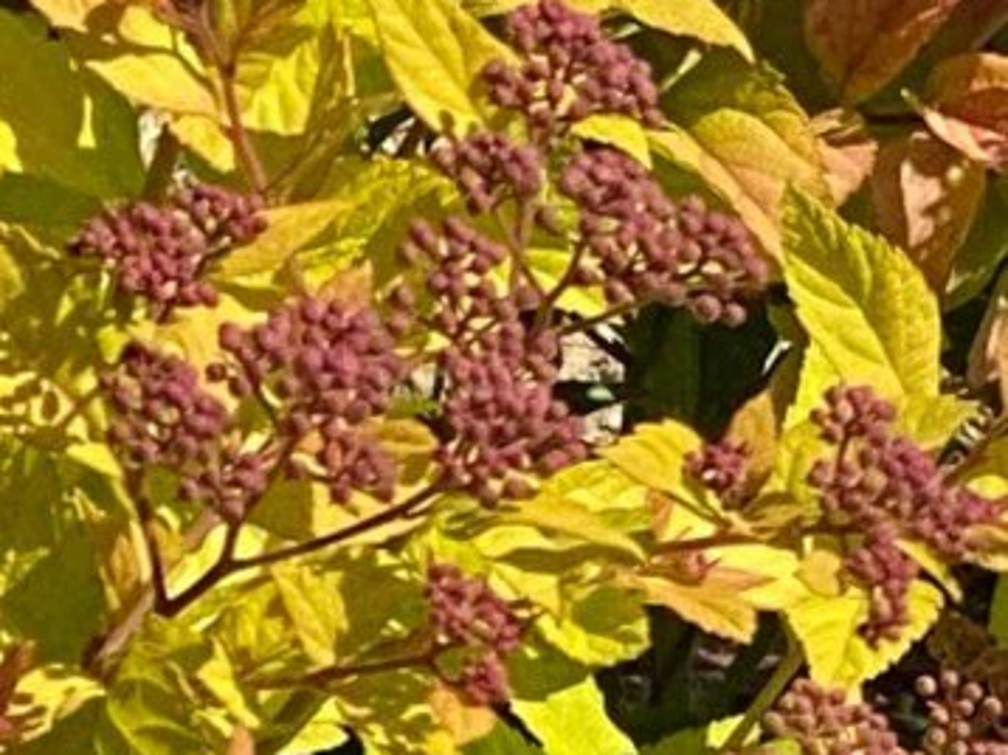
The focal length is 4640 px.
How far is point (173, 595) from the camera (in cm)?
44.8
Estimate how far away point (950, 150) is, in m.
0.515
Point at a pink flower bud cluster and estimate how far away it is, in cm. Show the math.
Location: (263, 407)
Edge pixels: (108, 435), (401, 378)
Span in pixels = √((401 − 108)² + (435 − 378)²) = 298 px
Real span ≈ 2.7 cm
Depth = focal length × real span ÷ span in pixels = 4640 × 2.7 ÷ 298 = 42.0 cm
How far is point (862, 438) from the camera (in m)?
0.446
